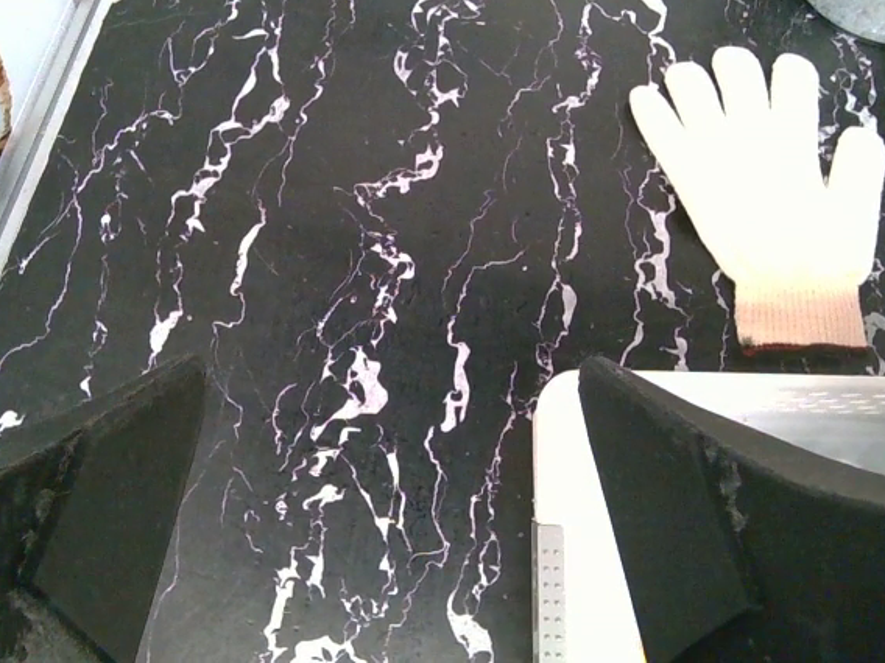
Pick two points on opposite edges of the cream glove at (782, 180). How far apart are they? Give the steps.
True size ~ 21.3 cm
Edge pixels: (720, 48), (862, 348)
Size in the image = sqrt((862 - 720)**2 + (348 - 48)**2) = 332 px
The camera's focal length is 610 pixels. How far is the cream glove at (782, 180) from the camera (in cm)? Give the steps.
Distance = focal length * true size / size in the image = 610 * 21.3 / 332 = 39.1 cm
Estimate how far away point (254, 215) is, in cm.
38.5
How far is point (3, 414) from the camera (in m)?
0.351
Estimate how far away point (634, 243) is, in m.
0.376
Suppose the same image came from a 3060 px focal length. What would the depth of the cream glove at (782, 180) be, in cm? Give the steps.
Distance = focal length * true size / size in the image = 3060 * 21.3 / 332 = 196.3 cm
